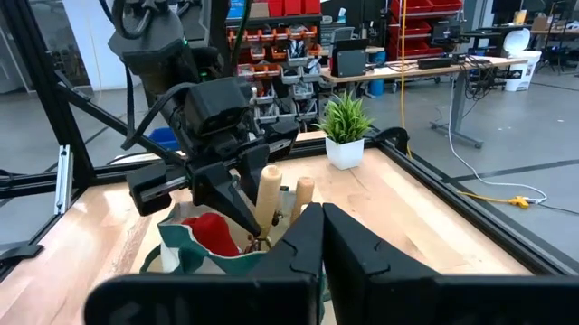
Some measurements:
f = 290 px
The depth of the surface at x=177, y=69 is 28cm.
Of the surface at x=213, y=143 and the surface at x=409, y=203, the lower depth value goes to the surface at x=213, y=143.
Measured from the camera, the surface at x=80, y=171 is 66cm away.
